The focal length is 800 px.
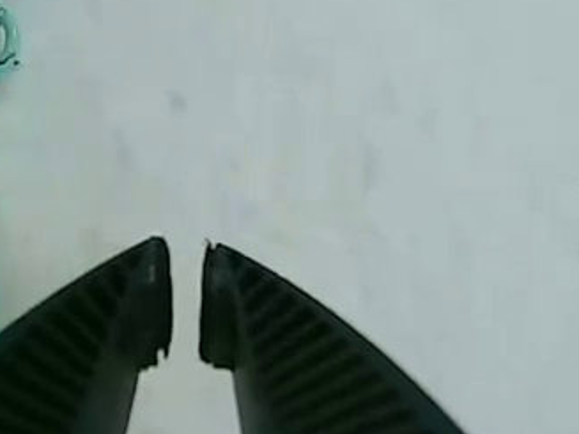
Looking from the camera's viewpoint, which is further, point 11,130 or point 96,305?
point 11,130

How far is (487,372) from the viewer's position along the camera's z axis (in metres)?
0.21

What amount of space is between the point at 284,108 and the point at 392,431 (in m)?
0.14

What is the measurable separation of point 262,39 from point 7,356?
15.2 cm

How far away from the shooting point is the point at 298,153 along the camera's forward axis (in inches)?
8.75

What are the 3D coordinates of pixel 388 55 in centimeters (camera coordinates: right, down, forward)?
(3.0, -4.9, 24.0)

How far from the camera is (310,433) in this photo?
95 mm

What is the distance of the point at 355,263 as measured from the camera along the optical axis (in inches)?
8.33

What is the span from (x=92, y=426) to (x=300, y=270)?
0.11 m

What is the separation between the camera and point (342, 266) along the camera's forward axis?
21.1cm

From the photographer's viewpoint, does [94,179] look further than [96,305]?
Yes

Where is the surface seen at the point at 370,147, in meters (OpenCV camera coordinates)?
(0.023, -0.020, 0.228)

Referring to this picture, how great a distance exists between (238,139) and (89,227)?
0.05m

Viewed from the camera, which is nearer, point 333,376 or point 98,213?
point 333,376

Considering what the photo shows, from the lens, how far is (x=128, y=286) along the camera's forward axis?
0.386 ft

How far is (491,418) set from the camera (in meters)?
0.20

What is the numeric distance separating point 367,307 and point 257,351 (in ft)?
0.33

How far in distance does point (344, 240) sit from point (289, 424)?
0.12 metres

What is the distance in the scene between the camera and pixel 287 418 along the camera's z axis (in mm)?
97

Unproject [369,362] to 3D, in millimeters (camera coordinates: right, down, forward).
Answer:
(10, 19, 106)

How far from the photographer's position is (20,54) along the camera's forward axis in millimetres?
215
